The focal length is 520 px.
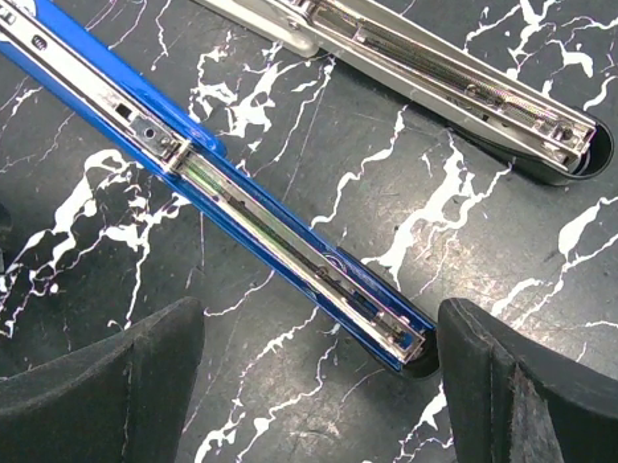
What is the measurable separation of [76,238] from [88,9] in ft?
0.389

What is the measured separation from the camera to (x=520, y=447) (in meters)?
0.084

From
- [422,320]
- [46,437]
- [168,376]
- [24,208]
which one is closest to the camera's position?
[46,437]

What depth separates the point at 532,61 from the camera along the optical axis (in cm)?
23.4

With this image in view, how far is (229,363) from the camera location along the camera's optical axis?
0.245 m

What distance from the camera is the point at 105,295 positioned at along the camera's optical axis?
0.853ft

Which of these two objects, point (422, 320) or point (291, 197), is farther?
point (291, 197)

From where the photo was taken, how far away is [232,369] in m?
0.244

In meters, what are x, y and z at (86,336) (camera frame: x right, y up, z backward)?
(-0.108, -0.051, -0.259)

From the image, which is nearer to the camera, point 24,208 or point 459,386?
point 459,386

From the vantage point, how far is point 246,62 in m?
0.260

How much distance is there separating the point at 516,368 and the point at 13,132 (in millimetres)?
279

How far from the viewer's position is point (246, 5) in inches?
9.94

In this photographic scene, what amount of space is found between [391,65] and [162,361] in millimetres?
166

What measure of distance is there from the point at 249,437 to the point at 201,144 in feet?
0.439

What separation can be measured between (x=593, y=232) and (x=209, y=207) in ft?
0.561

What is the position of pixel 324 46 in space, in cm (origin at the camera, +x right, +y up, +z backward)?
(0.8, 8.4, -24.1)

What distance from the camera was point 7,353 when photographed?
26.6 cm

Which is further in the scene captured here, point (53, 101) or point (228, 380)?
point (53, 101)

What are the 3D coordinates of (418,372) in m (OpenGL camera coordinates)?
(0.044, -0.056, -0.204)

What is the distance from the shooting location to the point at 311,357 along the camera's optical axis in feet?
0.780

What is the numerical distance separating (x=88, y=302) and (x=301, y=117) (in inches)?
5.42

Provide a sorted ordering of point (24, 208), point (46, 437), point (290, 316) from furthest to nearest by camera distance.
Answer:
point (24, 208) → point (290, 316) → point (46, 437)
